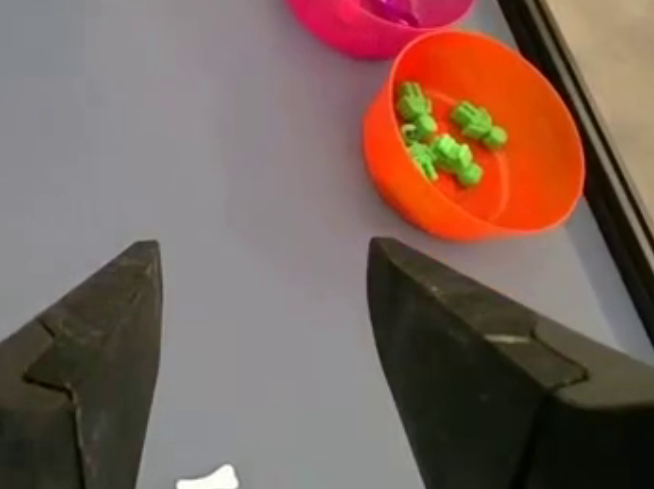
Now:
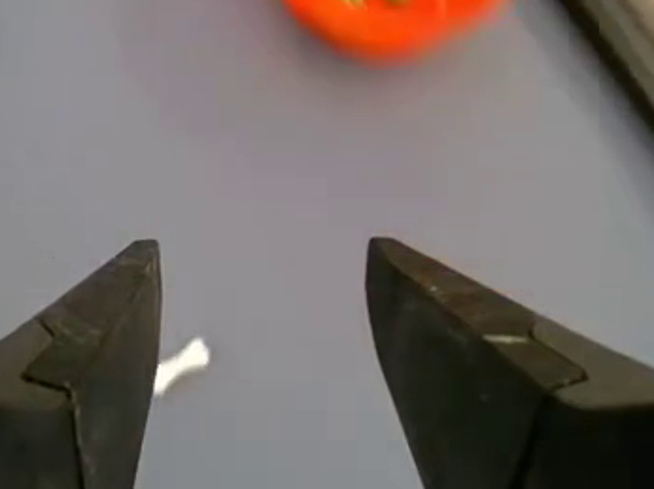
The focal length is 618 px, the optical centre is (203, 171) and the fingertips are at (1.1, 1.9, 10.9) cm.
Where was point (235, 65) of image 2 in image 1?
[311, 209]
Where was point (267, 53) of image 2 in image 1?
[341, 206]
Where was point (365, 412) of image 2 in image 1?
out of view
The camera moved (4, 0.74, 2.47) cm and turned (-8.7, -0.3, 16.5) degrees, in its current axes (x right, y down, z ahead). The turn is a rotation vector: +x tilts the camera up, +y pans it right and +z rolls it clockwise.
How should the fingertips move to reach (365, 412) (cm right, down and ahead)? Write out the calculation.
Same point in image 1: out of view, so can't triangulate
Depth ≈ 24.7 cm
Right of the camera = (x - centre x) · depth / focal length = (365 - 203) · 24.7 / 618 = 6.5 cm
Down from the camera = (y - centre y) · depth / focal length = (412 - 171) · 24.7 / 618 = 9.6 cm
From the fingertips = (right, down, depth) - fingertips = (6.5, 9.6, 24.7) - (1.1, 1.9, 10.9) = (5.4, 7.7, 13.8) cm
Between the fingers? no
